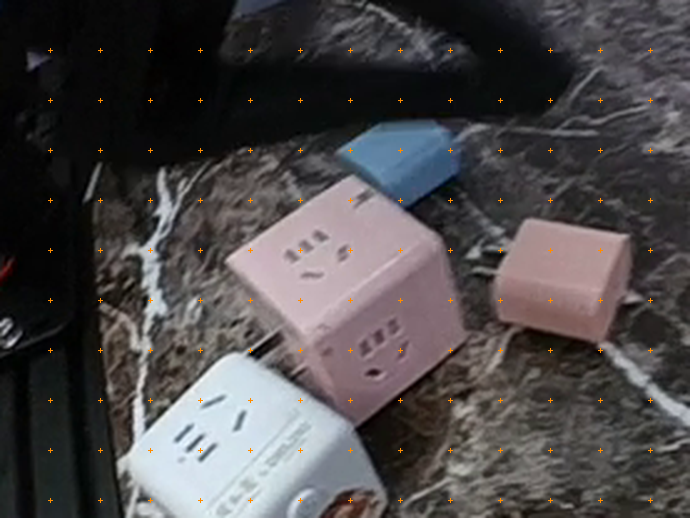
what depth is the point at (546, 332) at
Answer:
around 32.5 cm
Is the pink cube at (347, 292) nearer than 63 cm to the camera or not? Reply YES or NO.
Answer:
YES
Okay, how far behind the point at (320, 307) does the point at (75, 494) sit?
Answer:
around 4.7 cm
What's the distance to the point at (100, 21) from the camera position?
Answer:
around 12.4 cm
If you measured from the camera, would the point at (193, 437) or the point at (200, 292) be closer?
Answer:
the point at (193, 437)
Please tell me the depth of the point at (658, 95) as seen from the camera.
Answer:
around 41.2 cm
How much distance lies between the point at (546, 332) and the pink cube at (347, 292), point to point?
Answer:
around 8.9 cm
